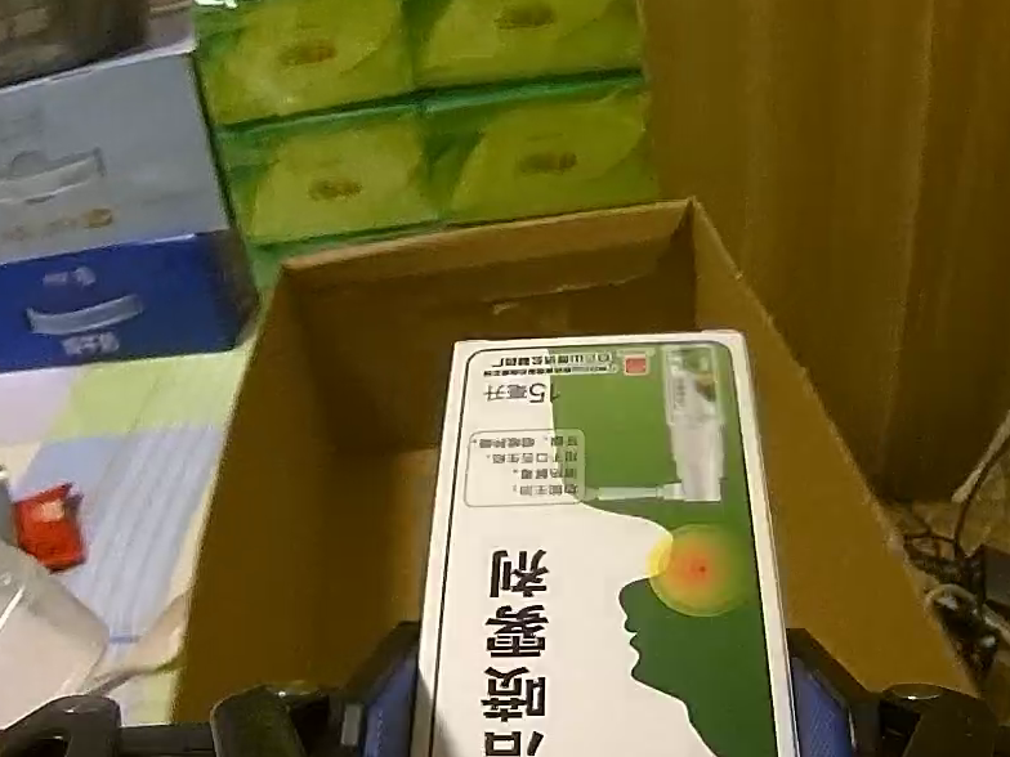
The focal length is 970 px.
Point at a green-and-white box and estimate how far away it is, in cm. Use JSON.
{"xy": [607, 731], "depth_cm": 12.0}
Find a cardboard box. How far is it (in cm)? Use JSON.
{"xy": [92, 156], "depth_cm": 55.4}
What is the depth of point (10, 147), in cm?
54.3
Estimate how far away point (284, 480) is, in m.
0.412
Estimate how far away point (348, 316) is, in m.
0.481
